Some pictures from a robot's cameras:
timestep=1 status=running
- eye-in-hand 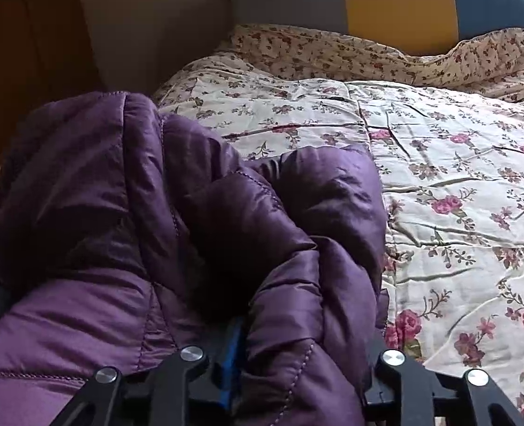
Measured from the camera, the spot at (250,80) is 68 cm away.
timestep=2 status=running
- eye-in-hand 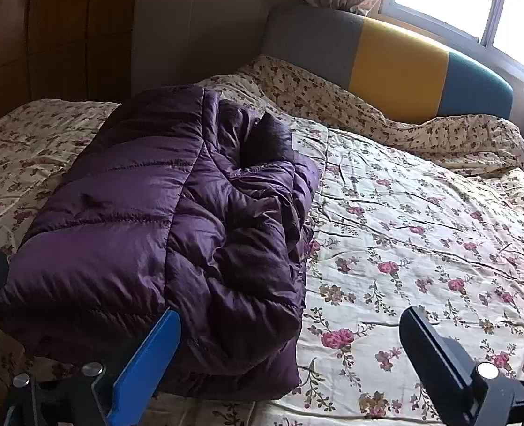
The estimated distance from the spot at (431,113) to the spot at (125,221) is 121 cm.
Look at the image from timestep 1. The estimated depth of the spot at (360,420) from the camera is 6 cm.
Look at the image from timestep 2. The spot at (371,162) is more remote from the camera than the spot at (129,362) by 48 cm.
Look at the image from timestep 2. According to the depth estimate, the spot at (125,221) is 19 cm from the camera.
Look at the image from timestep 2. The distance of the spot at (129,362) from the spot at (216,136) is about 28 cm.
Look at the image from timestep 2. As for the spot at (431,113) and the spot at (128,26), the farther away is the spot at (128,26).
